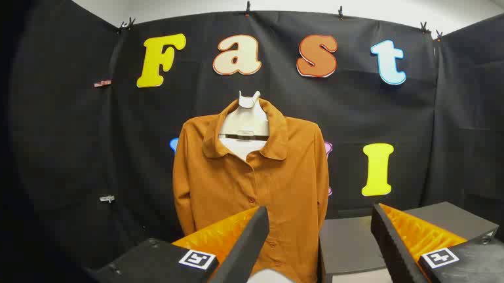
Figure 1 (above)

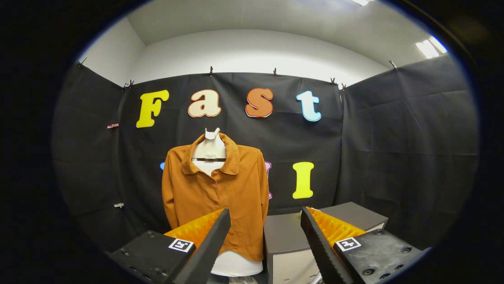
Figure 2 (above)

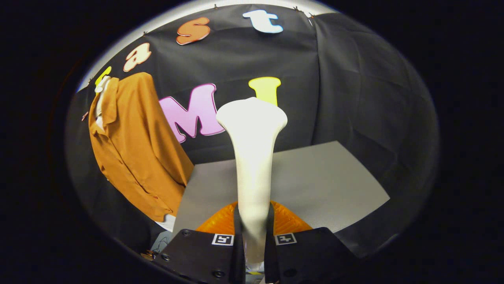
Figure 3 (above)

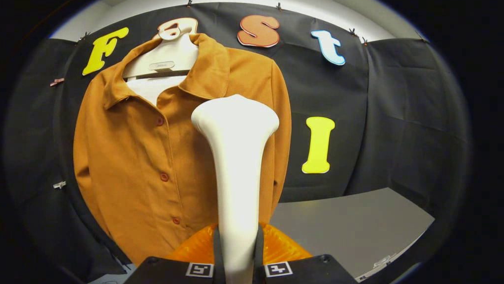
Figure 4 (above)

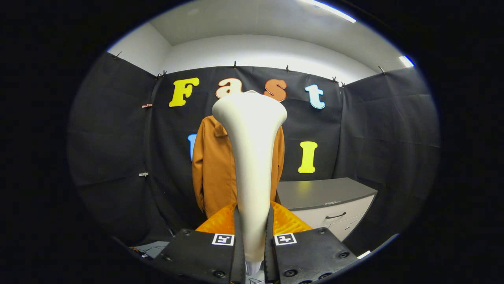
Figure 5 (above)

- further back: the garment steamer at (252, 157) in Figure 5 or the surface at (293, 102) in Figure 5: the surface at (293, 102) in Figure 5
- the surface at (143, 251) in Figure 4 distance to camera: 203 mm
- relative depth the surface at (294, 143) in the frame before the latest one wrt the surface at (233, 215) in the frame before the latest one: 615 mm
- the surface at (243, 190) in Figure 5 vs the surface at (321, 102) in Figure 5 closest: the surface at (243, 190) in Figure 5
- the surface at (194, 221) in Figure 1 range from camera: 566 mm
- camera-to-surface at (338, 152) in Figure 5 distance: 1041 mm
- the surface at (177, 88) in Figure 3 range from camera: 501 mm
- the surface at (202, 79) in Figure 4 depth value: 201 mm
